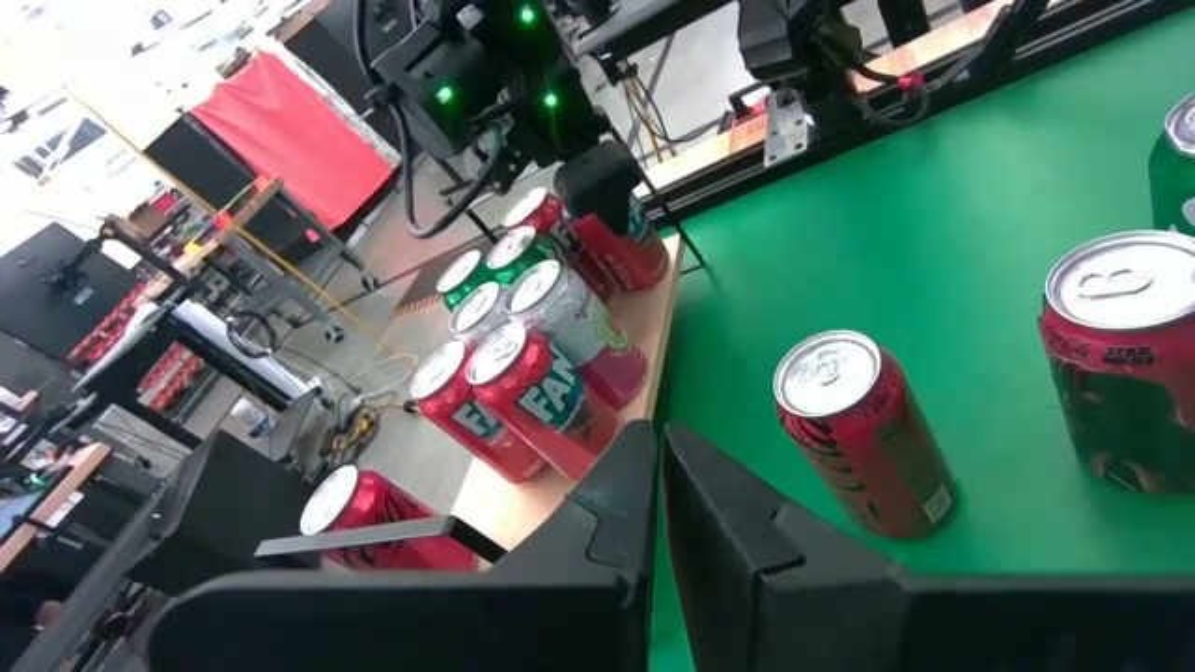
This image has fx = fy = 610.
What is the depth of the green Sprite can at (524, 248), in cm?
53.5
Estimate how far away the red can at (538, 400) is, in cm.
41.8
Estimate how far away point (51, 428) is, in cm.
251.7
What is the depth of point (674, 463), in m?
0.089
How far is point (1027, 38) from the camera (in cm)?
54.9
